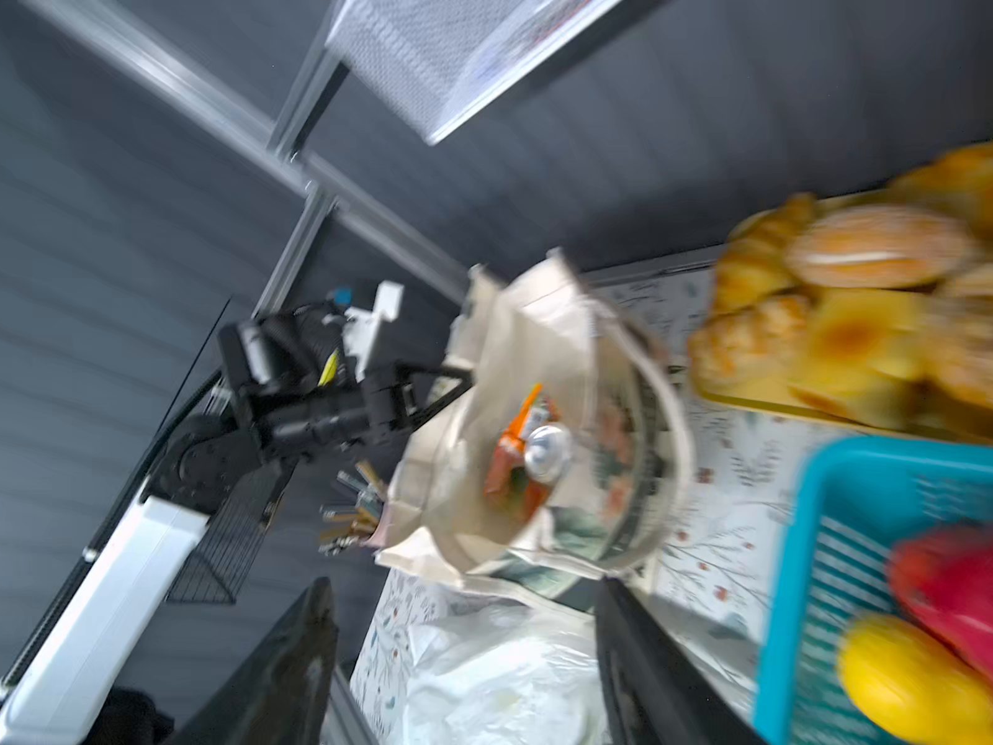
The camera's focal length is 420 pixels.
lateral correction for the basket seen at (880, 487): right
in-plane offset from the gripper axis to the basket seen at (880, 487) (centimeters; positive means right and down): 26.9, 10.1
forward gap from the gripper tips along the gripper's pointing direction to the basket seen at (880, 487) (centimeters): 14.2
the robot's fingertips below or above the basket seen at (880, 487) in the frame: below
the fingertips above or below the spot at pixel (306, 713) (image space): above
